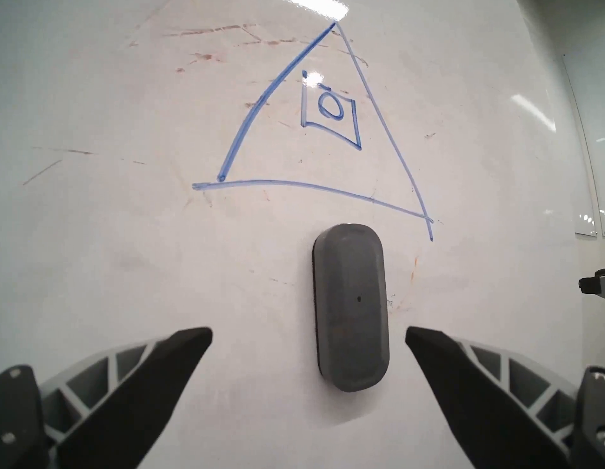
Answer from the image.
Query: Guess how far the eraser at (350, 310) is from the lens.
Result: That's 21.9 cm.
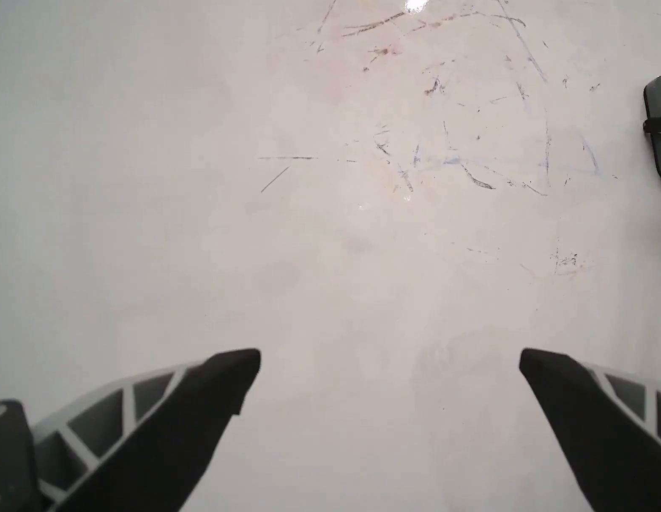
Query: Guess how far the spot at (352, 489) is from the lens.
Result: That's 27.3 cm.
